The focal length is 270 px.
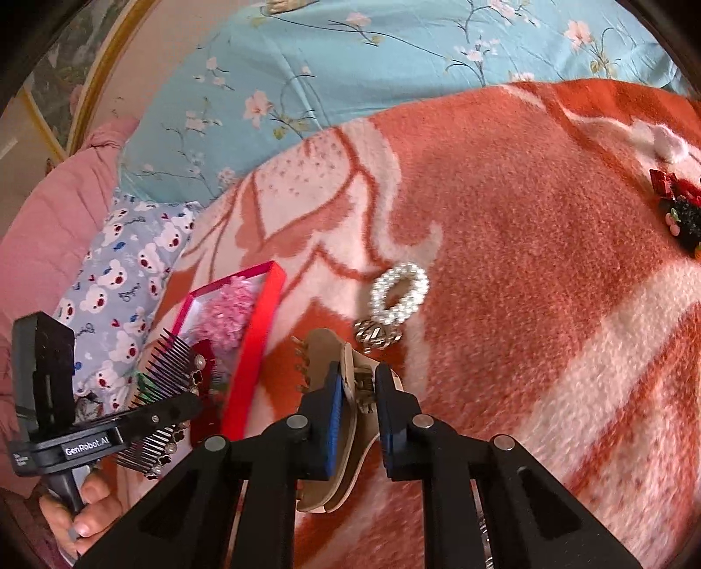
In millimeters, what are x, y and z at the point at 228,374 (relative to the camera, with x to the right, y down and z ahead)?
(-141, 82, 268)

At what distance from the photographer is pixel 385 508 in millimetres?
132

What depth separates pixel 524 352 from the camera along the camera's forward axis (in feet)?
0.472

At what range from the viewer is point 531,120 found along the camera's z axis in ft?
0.772

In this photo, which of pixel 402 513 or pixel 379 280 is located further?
pixel 379 280

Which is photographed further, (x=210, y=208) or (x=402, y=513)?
(x=210, y=208)

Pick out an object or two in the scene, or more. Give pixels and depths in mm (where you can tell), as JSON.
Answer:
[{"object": "dark berry clip", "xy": [679, 210]}, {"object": "pearl hair tie", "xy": [399, 293]}, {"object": "orange-and-cream blanket", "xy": [548, 245], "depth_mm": 170}]

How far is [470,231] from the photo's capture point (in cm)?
22.7

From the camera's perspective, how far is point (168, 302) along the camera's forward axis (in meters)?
0.491

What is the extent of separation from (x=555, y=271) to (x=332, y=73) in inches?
15.92

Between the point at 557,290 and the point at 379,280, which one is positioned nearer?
the point at 557,290

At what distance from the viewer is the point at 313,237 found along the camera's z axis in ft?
1.120

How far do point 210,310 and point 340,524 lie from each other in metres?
0.275

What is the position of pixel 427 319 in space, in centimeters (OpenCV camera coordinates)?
(5.7, 1.5, 21.2)

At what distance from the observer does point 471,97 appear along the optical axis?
27.0 cm

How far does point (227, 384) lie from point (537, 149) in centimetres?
42.8

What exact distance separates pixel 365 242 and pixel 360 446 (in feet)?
0.779

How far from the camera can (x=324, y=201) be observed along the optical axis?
36.2 centimetres
